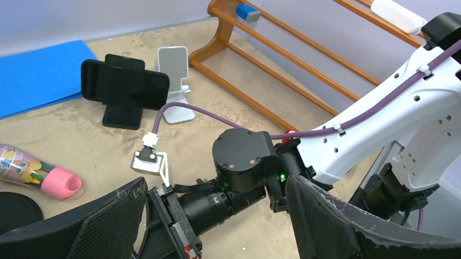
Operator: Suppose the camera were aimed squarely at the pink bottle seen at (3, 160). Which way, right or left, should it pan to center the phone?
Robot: Right.
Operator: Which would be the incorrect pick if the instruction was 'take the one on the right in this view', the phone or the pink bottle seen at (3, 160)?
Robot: The pink bottle.
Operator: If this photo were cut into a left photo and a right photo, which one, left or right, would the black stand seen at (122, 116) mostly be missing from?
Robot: Right.
